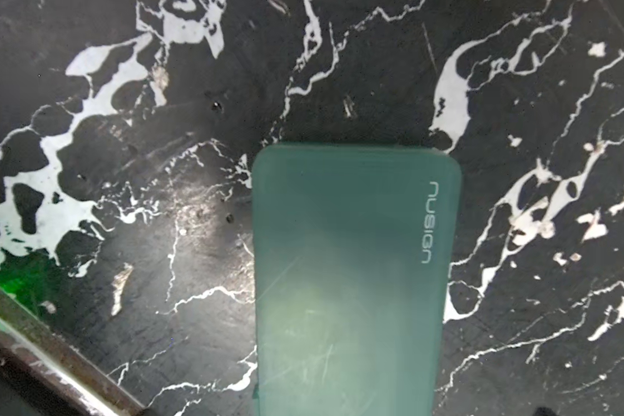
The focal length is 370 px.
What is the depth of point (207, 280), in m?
0.149
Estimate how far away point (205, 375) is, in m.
0.161
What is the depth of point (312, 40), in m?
0.129
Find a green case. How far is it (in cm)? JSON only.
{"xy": [356, 209], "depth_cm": 12.0}
